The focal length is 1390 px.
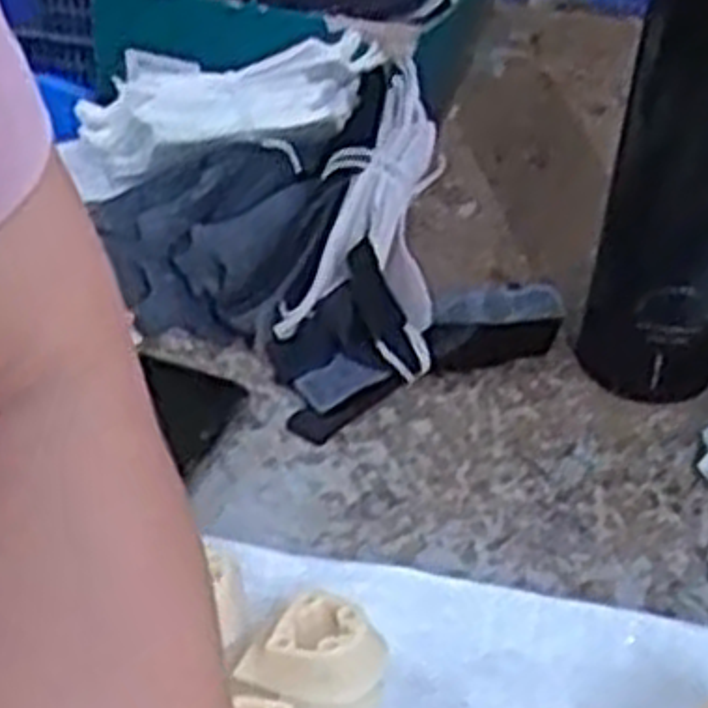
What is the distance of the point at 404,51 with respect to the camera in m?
0.679

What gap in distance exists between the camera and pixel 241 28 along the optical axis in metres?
0.686

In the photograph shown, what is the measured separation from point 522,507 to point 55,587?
13.24 inches

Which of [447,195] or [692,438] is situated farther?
[447,195]

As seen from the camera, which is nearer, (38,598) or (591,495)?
(38,598)

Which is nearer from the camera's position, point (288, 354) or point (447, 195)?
point (288, 354)

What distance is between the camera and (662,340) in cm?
60.3

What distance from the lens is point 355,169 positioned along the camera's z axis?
62.6 centimetres

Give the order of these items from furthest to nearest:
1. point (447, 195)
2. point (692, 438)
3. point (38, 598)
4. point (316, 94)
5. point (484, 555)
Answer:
point (447, 195), point (316, 94), point (692, 438), point (484, 555), point (38, 598)

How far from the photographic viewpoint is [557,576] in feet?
1.732

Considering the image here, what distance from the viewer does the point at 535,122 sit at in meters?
0.805

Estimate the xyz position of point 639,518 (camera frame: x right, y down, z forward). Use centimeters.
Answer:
(11.8, 6.8, 56.5)

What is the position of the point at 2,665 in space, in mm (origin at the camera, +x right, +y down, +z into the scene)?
(-63, 56, 249)

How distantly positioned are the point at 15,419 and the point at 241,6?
0.459m

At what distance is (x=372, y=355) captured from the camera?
24.09 inches

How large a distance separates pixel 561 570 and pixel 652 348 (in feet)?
0.417

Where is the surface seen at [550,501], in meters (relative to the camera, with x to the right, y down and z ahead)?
(0.081, 0.061, 0.568)

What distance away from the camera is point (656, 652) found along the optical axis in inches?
19.24

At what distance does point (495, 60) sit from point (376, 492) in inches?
14.87

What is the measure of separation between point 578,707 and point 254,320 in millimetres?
233

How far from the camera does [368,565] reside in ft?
1.725

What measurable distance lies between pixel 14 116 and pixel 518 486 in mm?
347

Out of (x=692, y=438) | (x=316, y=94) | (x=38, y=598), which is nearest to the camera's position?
(x=38, y=598)
